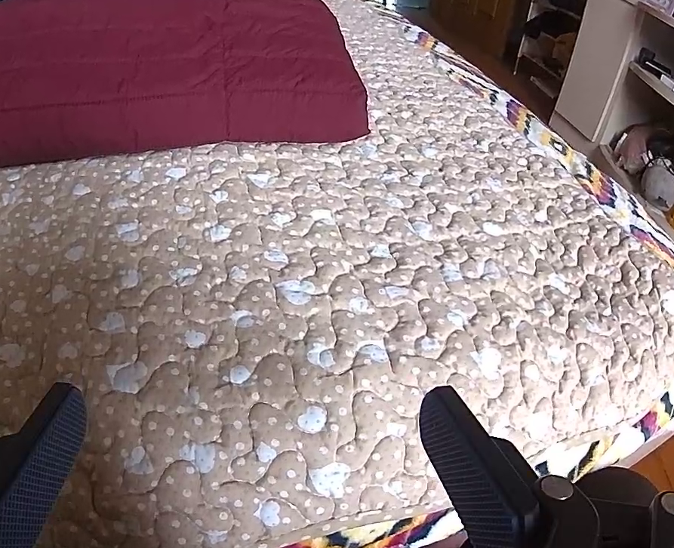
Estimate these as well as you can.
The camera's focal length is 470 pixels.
- Under 8.6 inches from the camera, the surface at column 443, row 213?
(A) Yes
(B) No
- (B) No
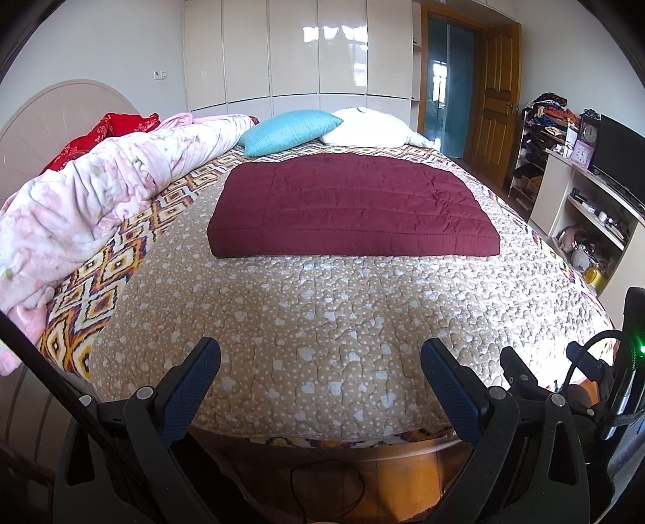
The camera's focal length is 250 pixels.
- Under 8 inches from the camera, the surface at column 307, row 242?
(A) No
(B) Yes
- (A) No
